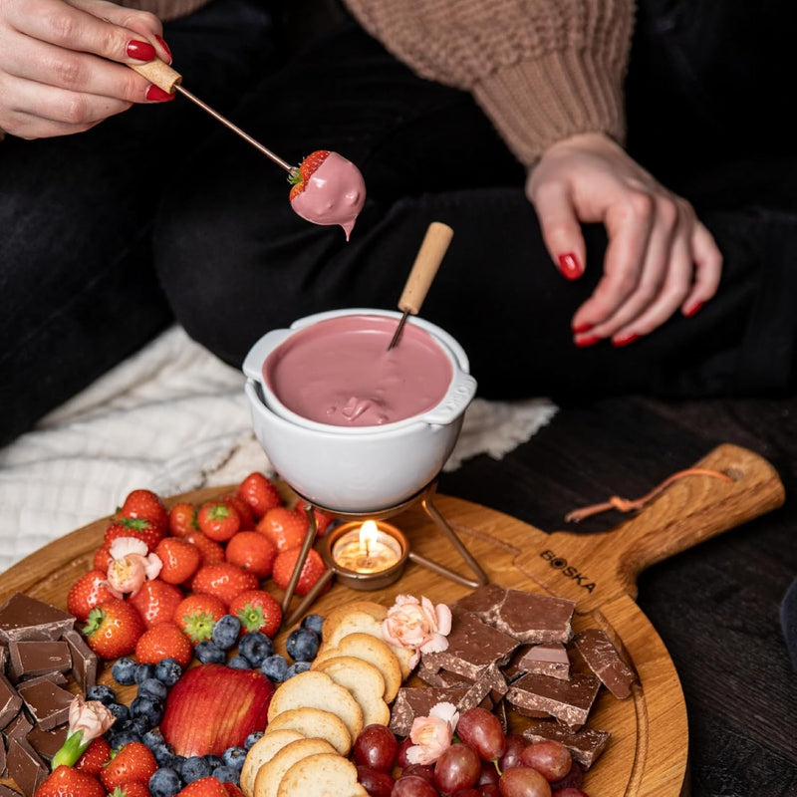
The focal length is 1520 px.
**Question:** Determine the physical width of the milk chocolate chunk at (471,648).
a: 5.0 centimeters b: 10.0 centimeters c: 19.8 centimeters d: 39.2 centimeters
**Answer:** a

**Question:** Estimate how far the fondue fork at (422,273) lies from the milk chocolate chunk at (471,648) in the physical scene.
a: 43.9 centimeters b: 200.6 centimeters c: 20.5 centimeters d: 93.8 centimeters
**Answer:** c

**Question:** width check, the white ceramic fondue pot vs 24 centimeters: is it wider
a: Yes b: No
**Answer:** b

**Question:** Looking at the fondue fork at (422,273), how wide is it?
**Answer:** 1.3 centimeters

